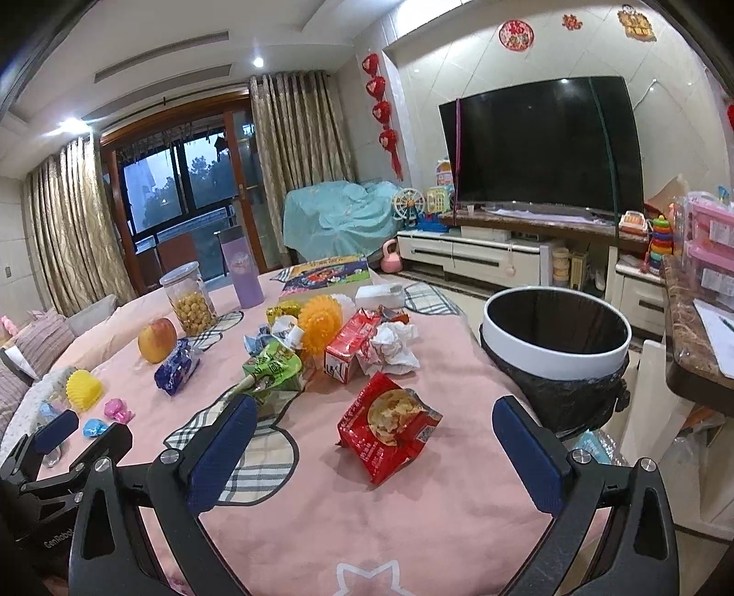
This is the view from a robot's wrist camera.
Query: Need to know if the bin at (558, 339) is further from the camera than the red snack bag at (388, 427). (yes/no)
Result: Yes.
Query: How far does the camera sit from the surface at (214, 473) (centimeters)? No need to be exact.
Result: About 7 cm.
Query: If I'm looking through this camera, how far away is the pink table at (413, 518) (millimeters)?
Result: About 162 mm.
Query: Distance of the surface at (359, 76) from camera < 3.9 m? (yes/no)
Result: Yes.
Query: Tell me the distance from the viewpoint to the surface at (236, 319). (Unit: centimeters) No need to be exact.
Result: About 57 cm.
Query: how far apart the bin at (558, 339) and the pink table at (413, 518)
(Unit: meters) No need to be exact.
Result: About 0.36 m.
